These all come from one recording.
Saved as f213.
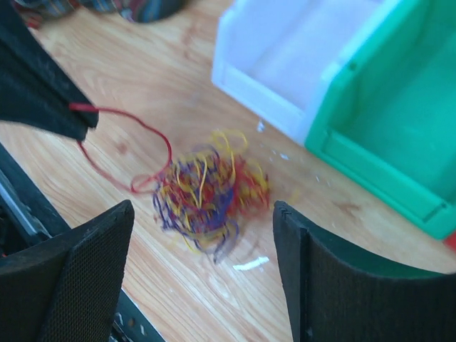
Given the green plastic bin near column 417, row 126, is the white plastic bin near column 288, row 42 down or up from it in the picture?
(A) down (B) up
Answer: B
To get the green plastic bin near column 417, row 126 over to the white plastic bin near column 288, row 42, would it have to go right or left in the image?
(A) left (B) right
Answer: A
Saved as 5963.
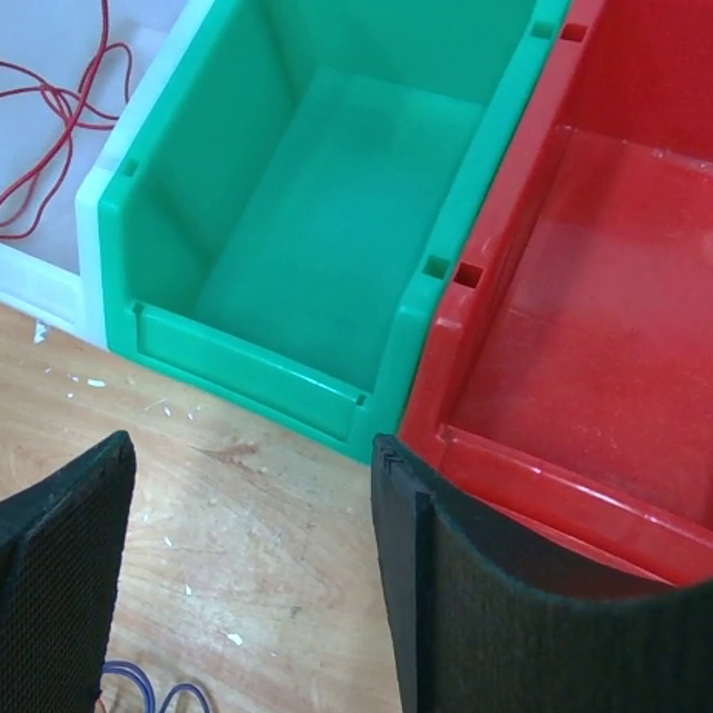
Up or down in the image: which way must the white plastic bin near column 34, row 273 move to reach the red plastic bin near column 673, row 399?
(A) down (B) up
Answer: A
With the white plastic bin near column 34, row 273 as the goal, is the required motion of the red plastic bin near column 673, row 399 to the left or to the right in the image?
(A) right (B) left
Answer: B
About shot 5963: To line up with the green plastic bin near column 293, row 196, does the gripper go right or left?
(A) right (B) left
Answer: A
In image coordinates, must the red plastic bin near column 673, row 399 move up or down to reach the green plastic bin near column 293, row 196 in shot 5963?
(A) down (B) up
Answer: B
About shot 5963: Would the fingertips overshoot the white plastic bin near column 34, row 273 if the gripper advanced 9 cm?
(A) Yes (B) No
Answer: B
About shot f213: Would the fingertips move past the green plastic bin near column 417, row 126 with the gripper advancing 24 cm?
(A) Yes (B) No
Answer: A
